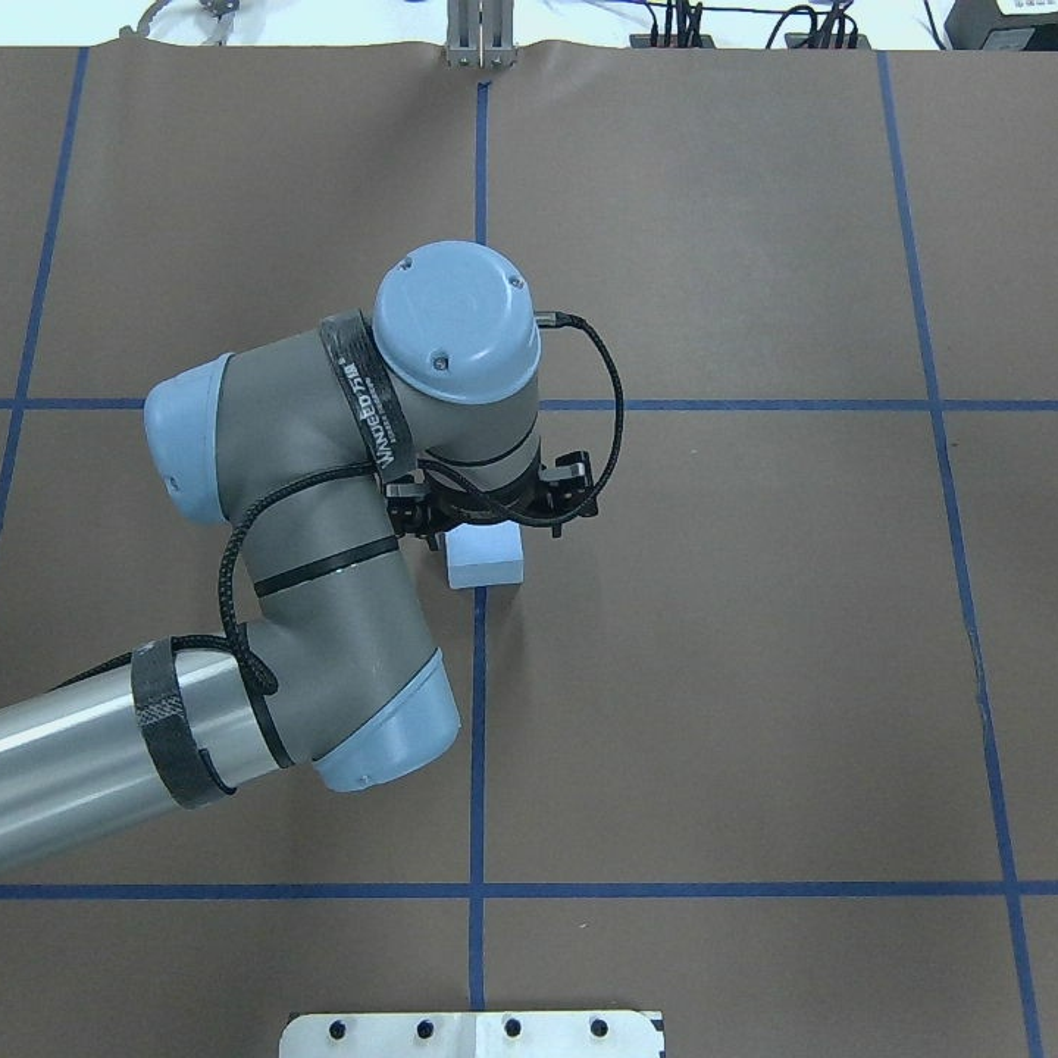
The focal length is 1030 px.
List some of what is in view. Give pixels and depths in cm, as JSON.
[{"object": "aluminium frame post", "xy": [479, 33], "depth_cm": 99.2}]
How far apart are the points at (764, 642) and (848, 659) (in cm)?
6.8
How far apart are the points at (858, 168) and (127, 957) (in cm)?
93.4
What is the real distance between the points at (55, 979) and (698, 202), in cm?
84.6
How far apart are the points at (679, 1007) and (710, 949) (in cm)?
4.5
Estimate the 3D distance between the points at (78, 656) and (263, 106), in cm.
56.5
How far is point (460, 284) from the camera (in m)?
0.475
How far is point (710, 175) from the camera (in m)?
0.989
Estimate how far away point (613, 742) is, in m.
0.795
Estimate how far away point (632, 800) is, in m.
0.784
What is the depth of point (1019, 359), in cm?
92.4
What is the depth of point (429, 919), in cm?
75.4
